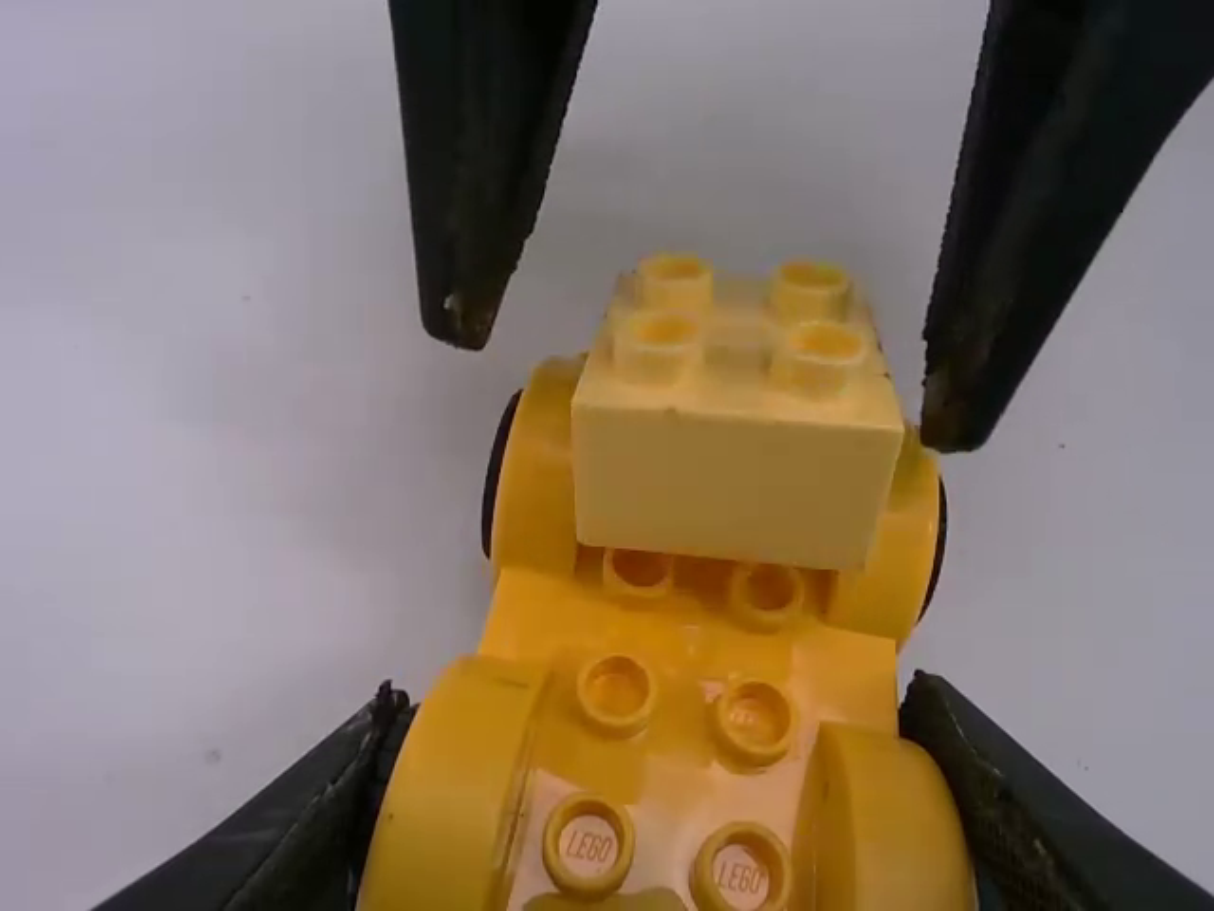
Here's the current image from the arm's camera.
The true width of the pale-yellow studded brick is 3.3 cm.
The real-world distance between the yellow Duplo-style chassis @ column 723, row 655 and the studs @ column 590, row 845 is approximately 2.7 cm.
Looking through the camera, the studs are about 7.7 cm away.
